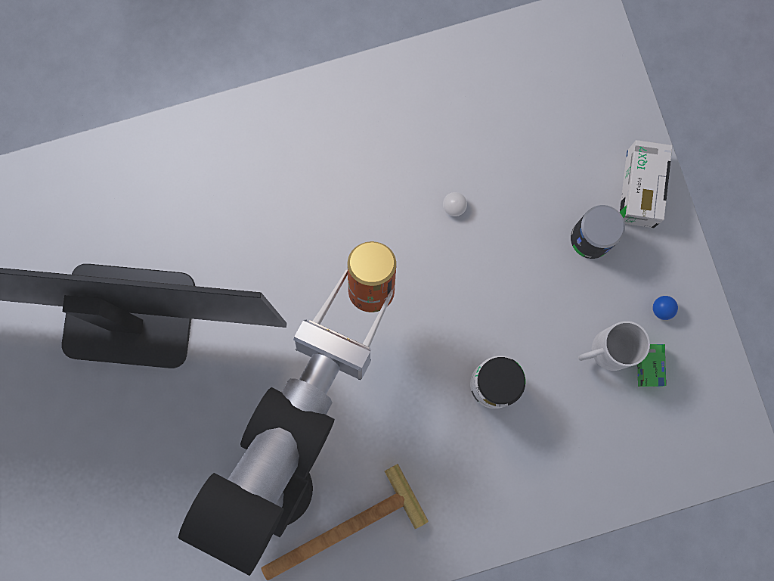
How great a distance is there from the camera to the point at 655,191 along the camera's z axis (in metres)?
1.779

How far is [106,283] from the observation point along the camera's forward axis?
1.373 m

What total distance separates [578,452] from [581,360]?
165 mm

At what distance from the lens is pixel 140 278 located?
1.818m

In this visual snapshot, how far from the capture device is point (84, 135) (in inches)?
73.48

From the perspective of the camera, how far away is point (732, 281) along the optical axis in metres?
2.619

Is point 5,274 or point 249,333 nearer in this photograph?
point 5,274

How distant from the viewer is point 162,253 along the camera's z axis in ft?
6.020

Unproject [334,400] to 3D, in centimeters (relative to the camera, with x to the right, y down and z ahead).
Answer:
(-9.2, 19.2, 179.6)

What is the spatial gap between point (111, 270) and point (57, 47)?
1.142 metres

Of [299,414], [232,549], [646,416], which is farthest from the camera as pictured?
[646,416]

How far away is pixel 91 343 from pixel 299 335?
0.472 m

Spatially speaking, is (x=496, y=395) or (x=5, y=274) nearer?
(x=5, y=274)

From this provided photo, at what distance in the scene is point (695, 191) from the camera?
265.3 cm

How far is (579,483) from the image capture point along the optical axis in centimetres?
177.6

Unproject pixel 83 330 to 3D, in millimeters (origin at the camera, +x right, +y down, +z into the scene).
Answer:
(-532, 70, 1805)

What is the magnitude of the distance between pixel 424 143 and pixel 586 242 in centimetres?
34.9
